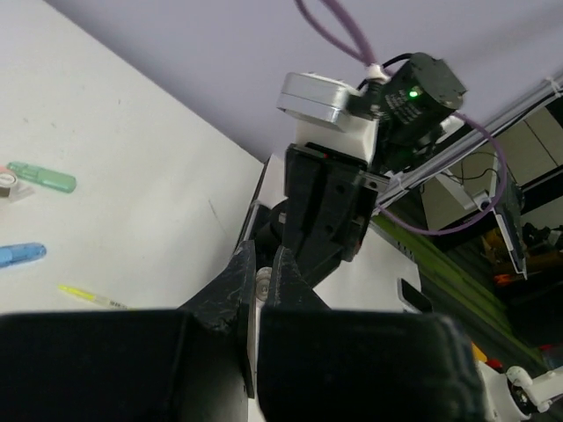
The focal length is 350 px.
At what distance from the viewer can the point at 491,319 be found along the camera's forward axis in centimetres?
327.2

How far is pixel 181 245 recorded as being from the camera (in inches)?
23.55

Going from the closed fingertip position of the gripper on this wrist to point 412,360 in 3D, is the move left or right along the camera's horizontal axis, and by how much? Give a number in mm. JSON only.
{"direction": "right", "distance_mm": 18}

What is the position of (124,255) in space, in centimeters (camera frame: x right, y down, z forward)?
(-24.0, 6.3, 52.5)

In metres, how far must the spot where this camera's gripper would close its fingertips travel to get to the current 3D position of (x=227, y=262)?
0.51

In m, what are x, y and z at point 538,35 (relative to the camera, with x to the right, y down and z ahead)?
(0.467, -0.324, 0.621)

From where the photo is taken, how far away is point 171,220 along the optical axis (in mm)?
612

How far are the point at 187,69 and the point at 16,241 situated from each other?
0.52m

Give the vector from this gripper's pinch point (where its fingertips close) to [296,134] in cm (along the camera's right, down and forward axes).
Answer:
(1.7, -7.8, 11.6)

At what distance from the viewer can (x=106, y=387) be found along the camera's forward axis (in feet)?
0.10

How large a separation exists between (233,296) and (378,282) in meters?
0.89

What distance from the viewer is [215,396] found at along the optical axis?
0.06 meters

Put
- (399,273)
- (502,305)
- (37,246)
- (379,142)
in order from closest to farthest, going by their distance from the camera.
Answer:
1. (379,142)
2. (37,246)
3. (399,273)
4. (502,305)

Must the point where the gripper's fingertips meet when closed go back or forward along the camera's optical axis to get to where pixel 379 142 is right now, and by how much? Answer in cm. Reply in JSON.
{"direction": "forward", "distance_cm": 14.9}

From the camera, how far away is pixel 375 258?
97.2cm

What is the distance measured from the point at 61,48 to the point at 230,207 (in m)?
0.44

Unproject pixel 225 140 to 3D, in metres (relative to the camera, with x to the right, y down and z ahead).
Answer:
(-0.134, -0.177, 0.827)

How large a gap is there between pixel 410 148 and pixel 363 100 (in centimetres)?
14.8

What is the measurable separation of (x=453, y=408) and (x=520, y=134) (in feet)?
12.26

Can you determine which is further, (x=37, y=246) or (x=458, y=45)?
(x=458, y=45)

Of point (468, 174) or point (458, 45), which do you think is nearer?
point (458, 45)

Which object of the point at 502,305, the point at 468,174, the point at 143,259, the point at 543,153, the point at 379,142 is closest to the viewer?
the point at 379,142

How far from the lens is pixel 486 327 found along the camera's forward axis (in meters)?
3.12

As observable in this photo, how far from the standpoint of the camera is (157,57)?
30.59 inches

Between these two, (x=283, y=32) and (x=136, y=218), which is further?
(x=283, y=32)

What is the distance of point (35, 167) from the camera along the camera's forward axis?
1.634 feet

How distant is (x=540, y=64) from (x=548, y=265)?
3.69 metres
